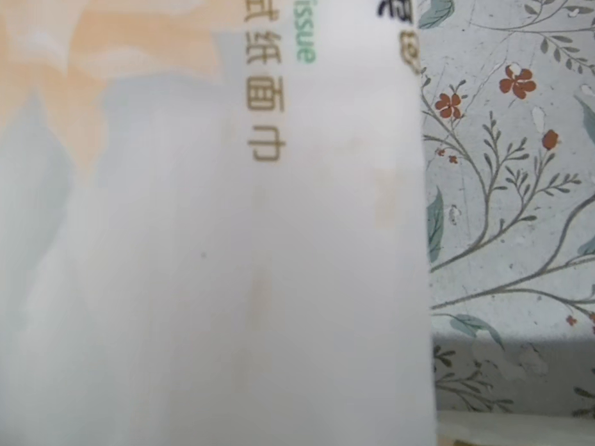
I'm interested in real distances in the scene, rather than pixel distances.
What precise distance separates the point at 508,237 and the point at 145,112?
0.18m

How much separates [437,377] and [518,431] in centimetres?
3.5

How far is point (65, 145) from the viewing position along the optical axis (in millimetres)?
64

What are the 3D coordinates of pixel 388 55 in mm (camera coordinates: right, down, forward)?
(15, -28, 79)

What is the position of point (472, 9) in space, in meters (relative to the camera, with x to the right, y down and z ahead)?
(0.084, -0.101, 0.230)

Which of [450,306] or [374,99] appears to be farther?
[450,306]

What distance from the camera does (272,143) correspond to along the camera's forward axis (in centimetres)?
7.1

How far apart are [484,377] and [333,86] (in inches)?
6.32

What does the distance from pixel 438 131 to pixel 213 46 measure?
0.531 ft

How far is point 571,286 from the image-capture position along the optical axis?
21.3cm

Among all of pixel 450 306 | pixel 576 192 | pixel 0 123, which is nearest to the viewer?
pixel 0 123

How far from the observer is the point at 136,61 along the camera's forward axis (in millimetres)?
69

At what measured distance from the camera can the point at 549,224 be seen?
0.708ft

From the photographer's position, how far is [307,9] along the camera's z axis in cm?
7.7

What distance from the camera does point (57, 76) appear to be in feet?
0.21

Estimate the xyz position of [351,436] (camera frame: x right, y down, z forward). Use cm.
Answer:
(0.7, 2.9, 6.8)

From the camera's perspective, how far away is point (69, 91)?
6.5 centimetres

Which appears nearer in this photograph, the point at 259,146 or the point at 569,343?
the point at 259,146

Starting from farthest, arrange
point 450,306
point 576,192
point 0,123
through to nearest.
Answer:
point 576,192 > point 450,306 > point 0,123

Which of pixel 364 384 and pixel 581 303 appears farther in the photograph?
pixel 581 303

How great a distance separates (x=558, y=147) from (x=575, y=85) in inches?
1.26

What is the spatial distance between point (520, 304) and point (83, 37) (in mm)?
197

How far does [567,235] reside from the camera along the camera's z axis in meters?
0.22
